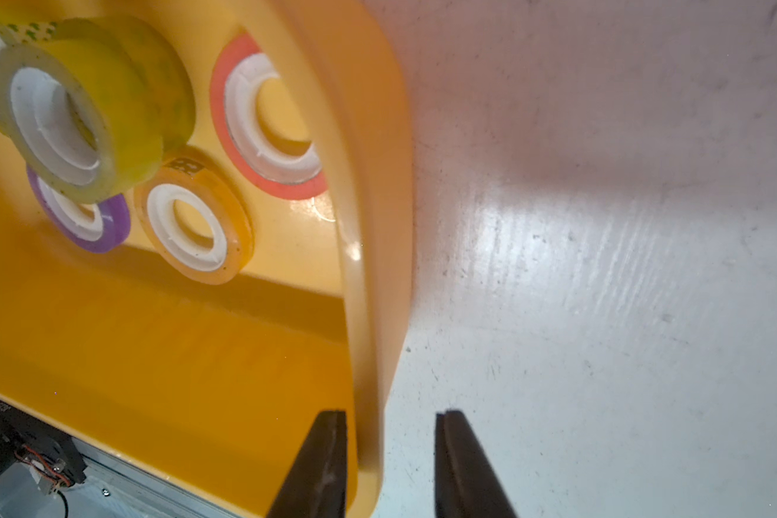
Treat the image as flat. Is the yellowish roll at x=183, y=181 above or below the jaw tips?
above
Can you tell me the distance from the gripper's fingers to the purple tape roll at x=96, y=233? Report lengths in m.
0.185
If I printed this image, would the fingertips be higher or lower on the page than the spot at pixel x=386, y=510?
higher
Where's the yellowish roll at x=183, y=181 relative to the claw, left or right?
left
